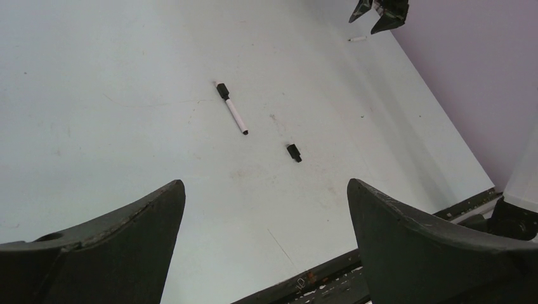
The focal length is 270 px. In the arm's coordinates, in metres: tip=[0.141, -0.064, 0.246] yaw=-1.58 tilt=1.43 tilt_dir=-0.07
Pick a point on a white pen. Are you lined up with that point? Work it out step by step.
White pen: pixel (221, 88)
Where the gripper would land if lowered straight down: (192, 257)
Error right in the picture ≈ 0.008 m
Error up in the picture ≈ 0.281 m
Picture right, in the arm's axes = (cos(yaw), sin(yaw)) = (cos(-1.58), sin(-1.58)) = (-0.009, -1.000)
Picture up, in the arm's axes = (-sin(yaw), cos(yaw)) = (1.000, -0.009)
Move = error right × picture right + error up × picture up = 0.008 × (-0.009, -1.000) + 0.281 × (1.000, -0.009) = (0.281, -0.011) m
Goal = tip + move = (0.141, -0.064) + (0.281, -0.011) = (0.422, -0.075) m
Length of the move = √(0.281² + (-0.011)²) = 0.281 m
Lined up (within 0.02 m)? 0.281 ≥ 0.02, so no
